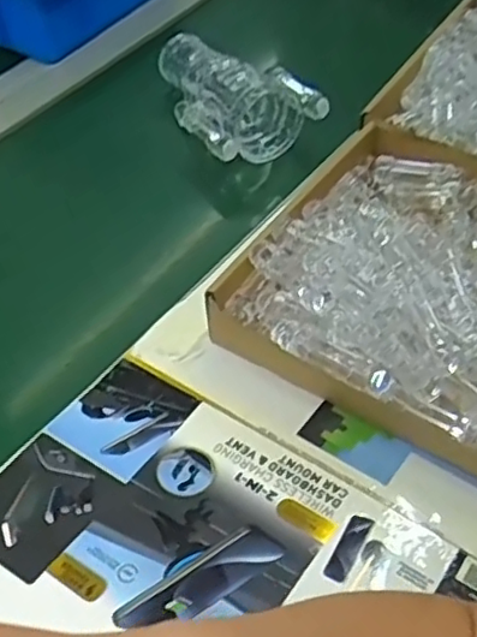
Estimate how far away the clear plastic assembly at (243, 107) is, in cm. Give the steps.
Edges: (159, 53), (296, 140)
Actual size ≈ 17.0 cm
Size in the image = √((296 - 159)² + (140 - 53)²) = 162 px
Focal length ≈ 740 px
Distance = focal length · actual size / size in the image = 740 · 17.0 / 162 = 77.7 cm
